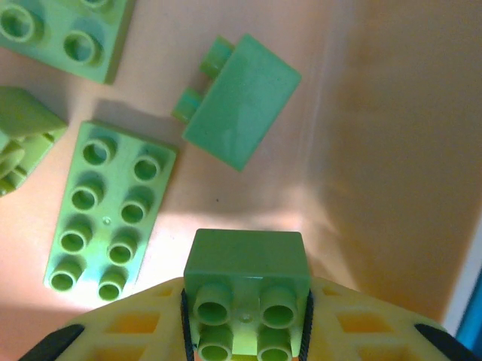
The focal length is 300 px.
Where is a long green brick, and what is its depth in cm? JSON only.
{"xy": [119, 174], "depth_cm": 10.1}
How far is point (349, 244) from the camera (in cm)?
9.9
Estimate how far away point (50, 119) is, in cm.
9.7
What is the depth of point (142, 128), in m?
0.106
